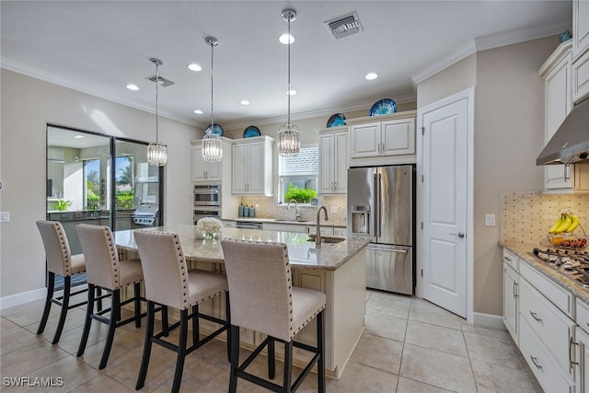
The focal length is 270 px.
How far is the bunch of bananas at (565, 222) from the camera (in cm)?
237.0
